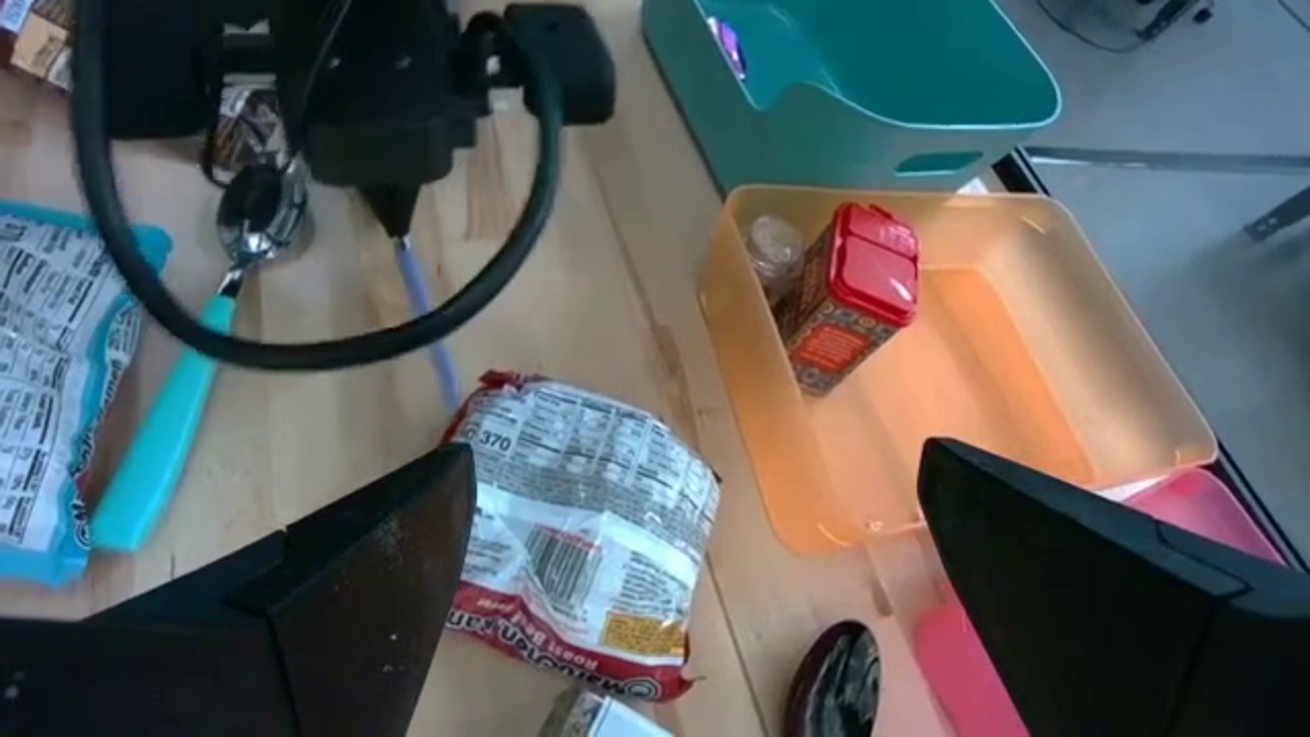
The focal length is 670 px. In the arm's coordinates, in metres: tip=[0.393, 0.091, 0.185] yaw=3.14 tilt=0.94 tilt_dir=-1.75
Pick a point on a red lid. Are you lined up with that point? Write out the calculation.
Red lid: at (875, 244)
Going straight down, the gripper lands at: (576, 644)
Offset right in the image ≈ 0.130 m
Offset up in the image ≈ 0.181 m
Image right, in the arm's axes = (cos(yaw), sin(yaw)) = (cos(3.14), sin(3.14)) = (-1.000, 0.002)
Image up, in the arm's axes = (-sin(yaw), cos(yaw)) = (-0.002, -1.000)
Move = offset right × image right + offset up × image up = 0.130 × (-1.000, 0.002) + 0.181 × (-0.002, -1.000) = (-0.130, -0.181) m
Goal = tip + move = (0.393, 0.091) + (-0.130, -0.181) = (0.263, -0.090) m
Length of the move = √((-0.130)² + (-0.181)²) = 0.223 m
Lined up (within 0.02 m)? 0.223 ≥ 0.02, so no
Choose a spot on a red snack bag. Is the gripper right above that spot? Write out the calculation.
Red snack bag: at (598, 492)
Going straight down, the gripper lands at: (576, 644)
Offset right in the image ≈ 0.004 m
Offset up in the image ≈ 0.055 m
Image right, in the arm's axes = (cos(yaw), sin(yaw)) = (cos(3.14), sin(3.14)) = (-1.000, 0.002)
Image up, in the arm's axes = (-sin(yaw), cos(yaw)) = (-0.002, -1.000)
Move = offset right × image right + offset up × image up = 0.004 × (-1.000, 0.002) + 0.055 × (-0.002, -1.000) = (-0.004, -0.055) m
Goal = tip + move = (0.393, 0.091) + (-0.004, -0.055) = (0.389, 0.036) m
Length of the move = √((-0.004)² + (-0.055)²) = 0.055 m
Lined up (within 0.02 m)? 0.055 ≥ 0.02, so no
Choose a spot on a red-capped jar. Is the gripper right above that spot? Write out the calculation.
Red-capped jar: at (848, 306)
Going straight down, the gripper lands at: (576, 644)
Offset right in the image ≈ 0.113 m
Offset up in the image ≈ 0.147 m
Image right, in the arm's axes = (cos(yaw), sin(yaw)) = (cos(3.14), sin(3.14)) = (-1.000, 0.002)
Image up, in the arm's axes = (-sin(yaw), cos(yaw)) = (-0.002, -1.000)
Move = offset right × image right + offset up × image up = 0.113 × (-1.000, 0.002) + 0.147 × (-0.002, -1.000) = (-0.113, -0.147) m
Goal = tip + move = (0.393, 0.091) + (-0.113, -0.147) = (0.280, -0.056) m
Length of the move = √((-0.113)² + (-0.147)²) = 0.185 m
Lined up (within 0.02 m)? 0.185 ≥ 0.02, so no
